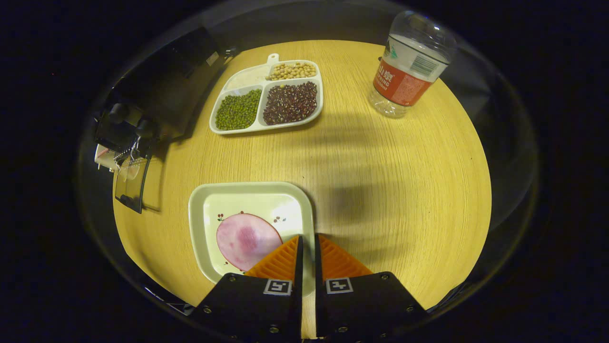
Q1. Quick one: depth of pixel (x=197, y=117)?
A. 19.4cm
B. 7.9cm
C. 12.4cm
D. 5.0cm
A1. A

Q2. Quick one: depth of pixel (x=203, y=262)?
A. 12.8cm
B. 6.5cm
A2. A

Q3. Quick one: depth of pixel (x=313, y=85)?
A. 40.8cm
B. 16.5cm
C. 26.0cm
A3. B

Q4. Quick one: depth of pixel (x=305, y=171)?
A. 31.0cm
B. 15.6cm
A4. B

